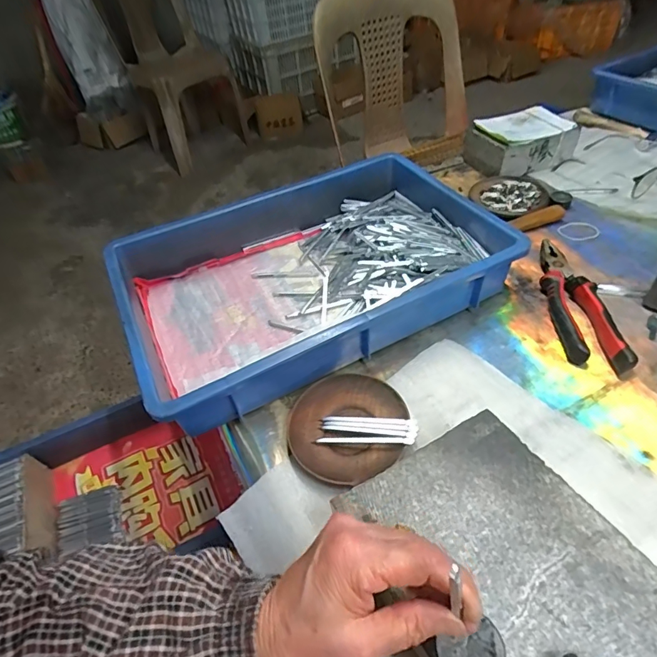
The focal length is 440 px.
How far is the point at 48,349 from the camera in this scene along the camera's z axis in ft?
4.327

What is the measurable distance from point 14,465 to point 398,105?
3.610 ft

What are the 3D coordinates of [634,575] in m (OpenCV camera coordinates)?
(0.194, 0.156, 0.281)

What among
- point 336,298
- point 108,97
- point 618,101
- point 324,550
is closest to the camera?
point 324,550

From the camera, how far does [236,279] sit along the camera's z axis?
604 millimetres

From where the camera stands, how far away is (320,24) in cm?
86.7

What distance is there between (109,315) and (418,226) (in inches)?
44.76

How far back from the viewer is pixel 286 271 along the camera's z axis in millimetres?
607

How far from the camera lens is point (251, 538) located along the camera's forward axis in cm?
38.8

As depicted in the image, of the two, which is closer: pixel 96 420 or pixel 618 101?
pixel 96 420

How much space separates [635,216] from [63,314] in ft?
5.022

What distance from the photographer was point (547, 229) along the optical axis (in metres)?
0.625

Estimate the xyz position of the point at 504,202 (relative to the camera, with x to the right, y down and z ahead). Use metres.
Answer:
(0.265, -0.190, 0.668)

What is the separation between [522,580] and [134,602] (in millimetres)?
240

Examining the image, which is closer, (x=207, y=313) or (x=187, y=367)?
(x=187, y=367)

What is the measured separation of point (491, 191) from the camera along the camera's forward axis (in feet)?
2.253

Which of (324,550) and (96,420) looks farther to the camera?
(96,420)

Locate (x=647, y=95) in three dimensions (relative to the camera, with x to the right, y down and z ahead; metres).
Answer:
(0.558, -0.407, 0.777)

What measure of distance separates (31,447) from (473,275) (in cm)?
71.4

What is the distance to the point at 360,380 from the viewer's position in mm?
462

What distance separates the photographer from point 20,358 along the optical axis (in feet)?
4.291

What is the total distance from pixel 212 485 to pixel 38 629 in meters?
0.471

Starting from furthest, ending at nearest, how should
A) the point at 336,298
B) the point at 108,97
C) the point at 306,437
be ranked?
the point at 108,97 > the point at 336,298 > the point at 306,437
